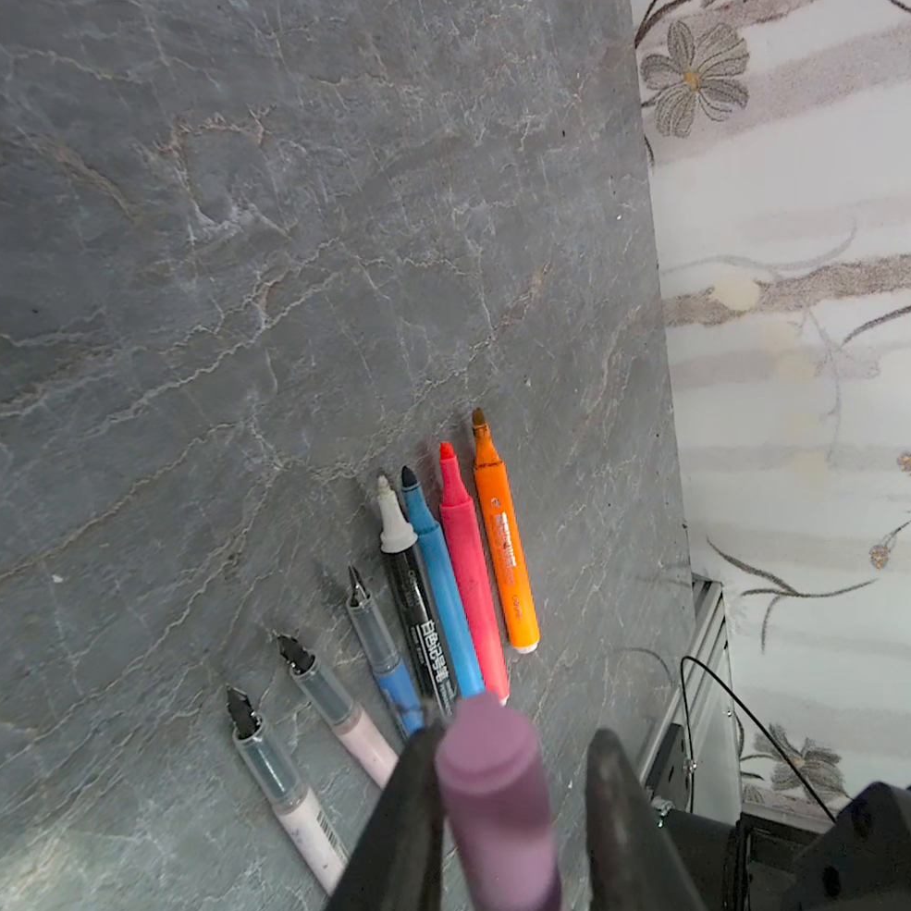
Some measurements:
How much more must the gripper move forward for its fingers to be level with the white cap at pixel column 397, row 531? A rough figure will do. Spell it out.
thirteen centimetres
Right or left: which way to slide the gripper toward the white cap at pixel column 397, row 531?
left
